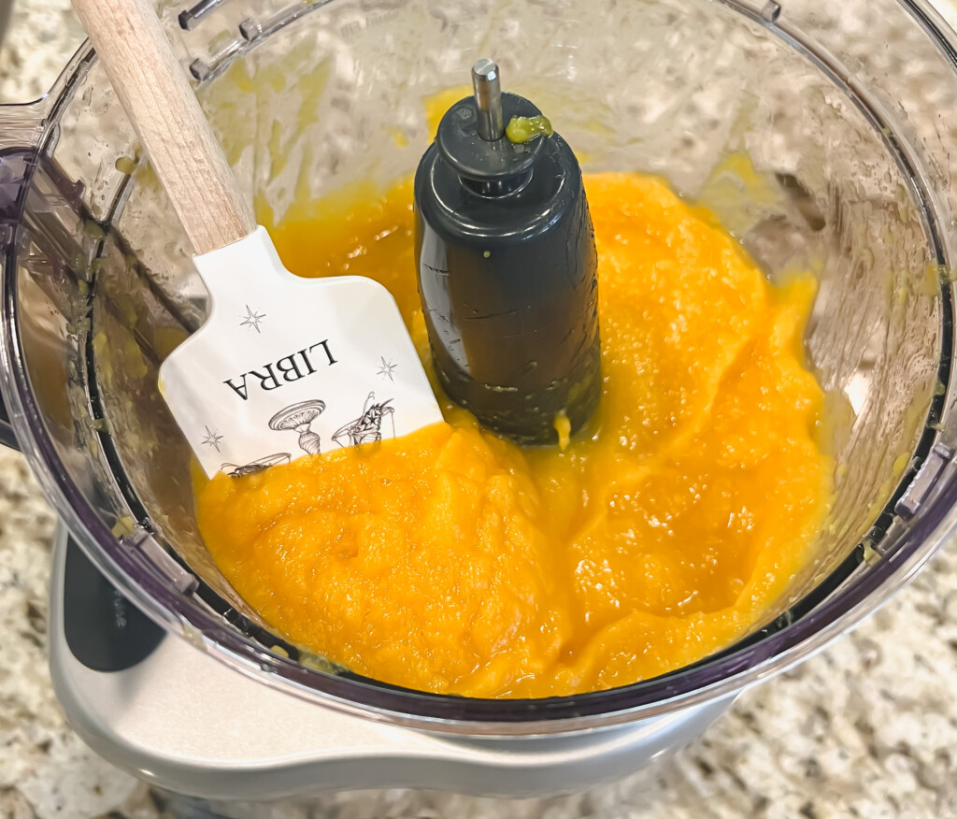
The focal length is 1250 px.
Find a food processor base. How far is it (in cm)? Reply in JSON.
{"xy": [284, 730], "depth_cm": 34.3}
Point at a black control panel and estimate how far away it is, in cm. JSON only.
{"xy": [103, 619], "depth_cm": 35.8}
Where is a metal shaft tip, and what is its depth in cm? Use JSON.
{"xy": [488, 100], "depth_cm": 30.1}
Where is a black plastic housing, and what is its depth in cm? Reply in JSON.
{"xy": [509, 275], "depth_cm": 33.2}
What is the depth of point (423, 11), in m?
0.423
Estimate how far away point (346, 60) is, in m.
0.427
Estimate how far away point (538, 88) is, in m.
0.447
